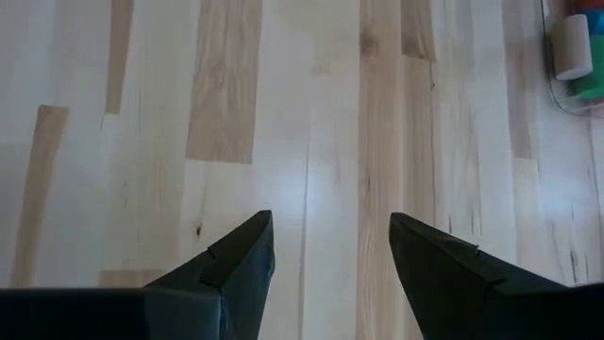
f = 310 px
Q: Please report the distance between the lens and the point at (557, 23). [mm]
A: roughly 338 millimeters
Q: Could you estimate how far the point at (123, 256) is from the camera? [mm]
A: roughly 192 millimeters
Q: Distance of the point at (146, 169) from the lens? [mm]
A: roughly 203 millimeters
Q: Is the point at (150, 123) less than 100 millimeters from the camera? Return a boolean.
A: false
Q: How far away from the viewer does the point at (444, 285) sit? [mm]
A: roughly 73 millimeters
Q: How far back from the lens is the point at (125, 273)? [mm]
A: roughly 191 millimeters
Q: What is the distance between the point at (557, 23) and the point at (52, 22), measured point to point? [mm]
A: roughly 470 millimeters
Q: Along the viewing direction, how far away is the point at (52, 22)? [mm]
A: roughly 196 millimeters
